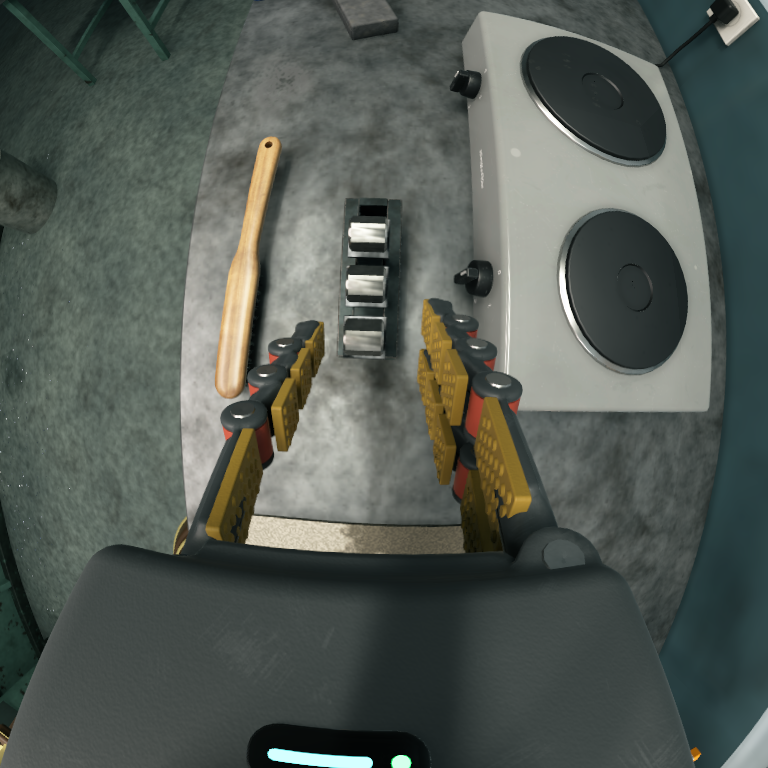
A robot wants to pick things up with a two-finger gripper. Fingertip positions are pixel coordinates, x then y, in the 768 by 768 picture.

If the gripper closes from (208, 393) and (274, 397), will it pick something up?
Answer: No

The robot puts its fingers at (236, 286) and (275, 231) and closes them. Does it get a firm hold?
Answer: No

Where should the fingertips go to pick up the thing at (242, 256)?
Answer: [[218, 272], [287, 258]]

